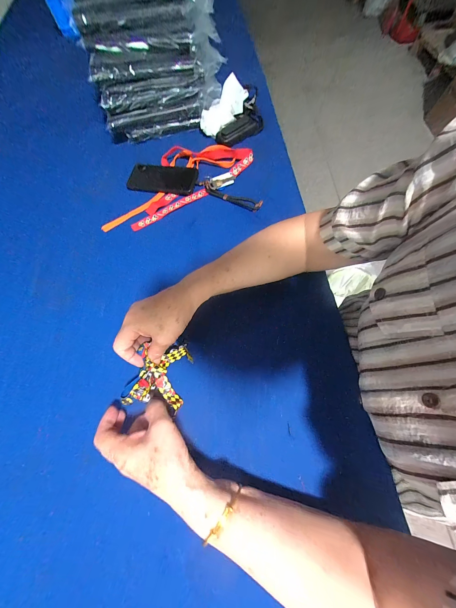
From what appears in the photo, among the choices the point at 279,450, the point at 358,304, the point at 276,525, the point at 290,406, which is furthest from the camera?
the point at 358,304

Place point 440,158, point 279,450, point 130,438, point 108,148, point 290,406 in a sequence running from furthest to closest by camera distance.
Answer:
point 108,148 > point 290,406 > point 279,450 > point 130,438 > point 440,158

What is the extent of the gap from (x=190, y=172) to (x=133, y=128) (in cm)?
21.7

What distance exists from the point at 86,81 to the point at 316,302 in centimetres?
71.7

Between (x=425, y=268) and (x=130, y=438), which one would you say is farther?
(x=130, y=438)

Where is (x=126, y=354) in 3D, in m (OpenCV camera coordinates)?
(-0.146, 0.073, 0.319)

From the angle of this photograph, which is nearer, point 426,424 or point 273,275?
point 426,424

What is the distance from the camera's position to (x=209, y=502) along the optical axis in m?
0.232

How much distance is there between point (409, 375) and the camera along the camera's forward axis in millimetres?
213

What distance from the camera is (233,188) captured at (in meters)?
0.529

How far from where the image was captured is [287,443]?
346 mm

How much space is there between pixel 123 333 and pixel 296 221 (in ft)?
1.016

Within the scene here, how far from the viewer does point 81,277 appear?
48.5cm

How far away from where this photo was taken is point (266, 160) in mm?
567

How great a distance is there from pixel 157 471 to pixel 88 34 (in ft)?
2.679

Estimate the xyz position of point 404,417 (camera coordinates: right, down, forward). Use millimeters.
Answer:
(164, 105, 206)

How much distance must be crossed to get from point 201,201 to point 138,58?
34.7cm

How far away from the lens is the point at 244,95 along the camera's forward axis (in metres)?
0.581

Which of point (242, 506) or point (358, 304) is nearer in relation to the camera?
point (242, 506)

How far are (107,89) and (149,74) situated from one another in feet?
0.346

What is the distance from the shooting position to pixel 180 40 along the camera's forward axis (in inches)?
19.34

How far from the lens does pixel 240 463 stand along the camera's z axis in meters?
0.328

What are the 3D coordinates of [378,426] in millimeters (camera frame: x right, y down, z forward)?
(156, 127, 229)
